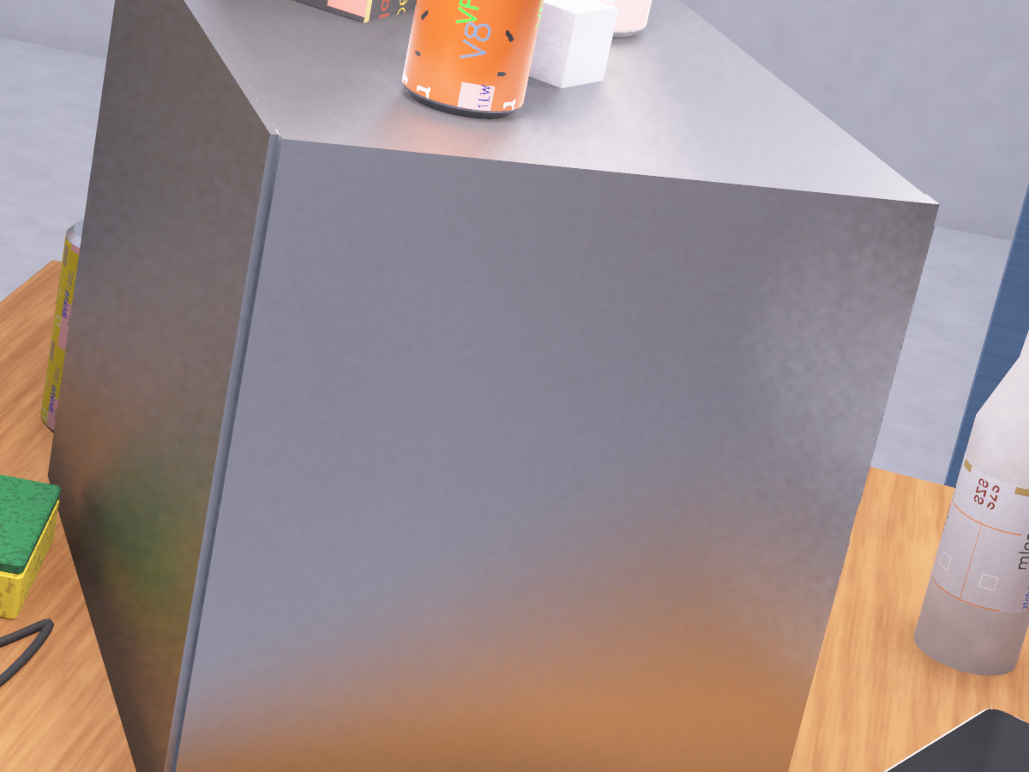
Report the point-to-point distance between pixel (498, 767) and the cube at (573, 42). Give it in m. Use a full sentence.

From pixel (498, 767) to the cube at (573, 42) it is 0.33 metres.

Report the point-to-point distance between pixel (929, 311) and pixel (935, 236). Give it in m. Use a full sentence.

From pixel (929, 311) to pixel (935, 236) it is 0.46 metres.

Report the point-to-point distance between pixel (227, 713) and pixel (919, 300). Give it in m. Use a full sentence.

From pixel (227, 713) to pixel (919, 300) it is 3.33 metres.

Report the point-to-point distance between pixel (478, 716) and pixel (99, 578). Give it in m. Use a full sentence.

From pixel (478, 716) to pixel (99, 578) it is 0.24 metres.

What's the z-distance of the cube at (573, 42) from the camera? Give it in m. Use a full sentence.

The distance between the lens and the cube at (573, 42) is 1.16 metres.

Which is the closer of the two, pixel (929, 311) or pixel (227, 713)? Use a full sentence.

Looking at pixel (929, 311) and pixel (227, 713), what sits nearer the lens is pixel (227, 713).

